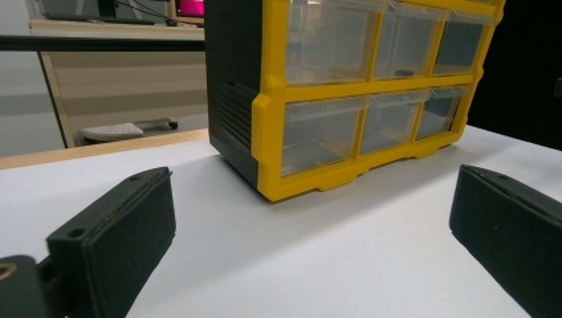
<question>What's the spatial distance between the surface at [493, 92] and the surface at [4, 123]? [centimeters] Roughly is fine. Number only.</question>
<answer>169</answer>
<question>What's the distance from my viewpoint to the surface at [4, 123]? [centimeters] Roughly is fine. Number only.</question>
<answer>109</answer>
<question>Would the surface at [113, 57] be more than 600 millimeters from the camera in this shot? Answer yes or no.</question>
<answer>yes</answer>
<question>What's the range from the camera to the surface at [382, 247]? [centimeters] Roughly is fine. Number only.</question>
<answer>25</answer>
